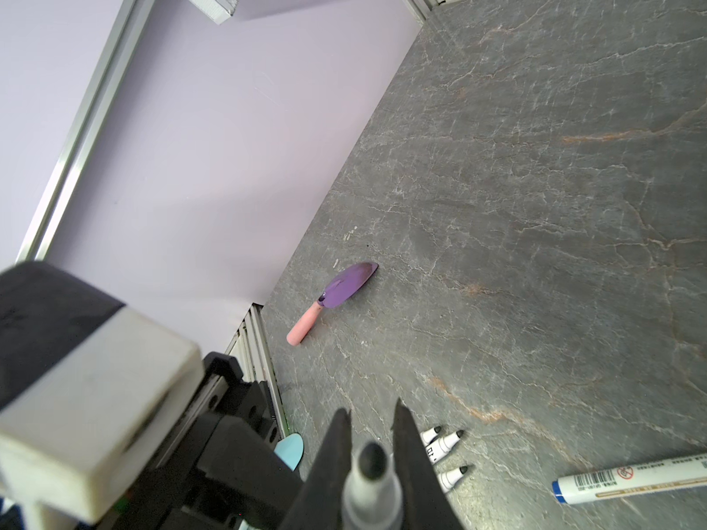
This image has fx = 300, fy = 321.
> Is distance camera to the pink handle at (304, 324) smaller than 300 mm?
No
> The spot at pixel (526, 121) or the spot at pixel (196, 232), farther from camera? Answer in a sentence.
Depth comparison of the spot at pixel (526, 121) and the spot at pixel (196, 232): the farther is the spot at pixel (196, 232).
> Figure out whether the spot at pixel (497, 334) or the spot at pixel (214, 196) is nearer the camera. Answer in a sentence.
Between the spot at pixel (214, 196) and the spot at pixel (497, 334), the one that comes first in depth is the spot at pixel (497, 334).
> The spot at pixel (505, 508) is how far from the camera? Answer in a sentence.
In this image, the depth of the spot at pixel (505, 508) is roughly 235 mm.
> What depth would a depth sensor at the camera report for the spot at pixel (582, 456)? Answer in a sentence.
The distance between the lens and the spot at pixel (582, 456) is 208 mm.
> Checking: how far is the spot at pixel (166, 273) from my camera right now? Answer in a sentence.
From where the picture was taken, the spot at pixel (166, 273) is about 628 mm away.
